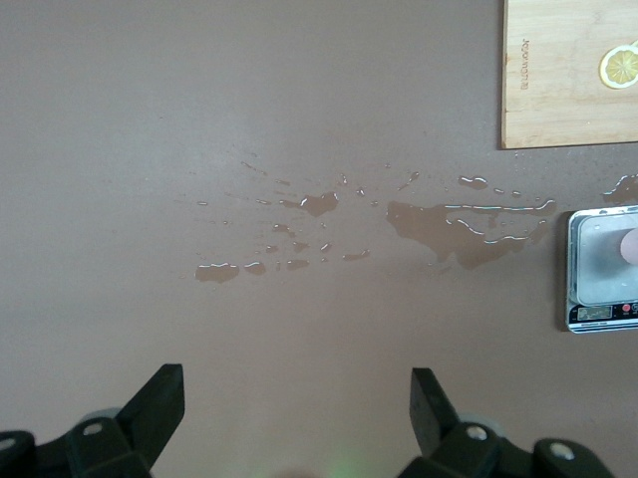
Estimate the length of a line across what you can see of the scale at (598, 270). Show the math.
Real size ≈ 20.4 cm
Edge pixels: (601, 208), (601, 331)
Apparent size = 331 - 208 = 123 px
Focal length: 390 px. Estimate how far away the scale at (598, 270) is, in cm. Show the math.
Depth = focal length * real size / apparent size = 390 * 20.4 / 123 = 64.7 cm
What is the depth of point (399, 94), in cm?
58.5
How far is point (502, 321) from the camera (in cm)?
65.1
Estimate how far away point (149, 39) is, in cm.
57.5
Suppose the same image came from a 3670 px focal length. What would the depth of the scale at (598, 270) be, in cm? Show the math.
Depth = focal length * real size / apparent size = 3670 * 20.4 / 123 = 608.7 cm
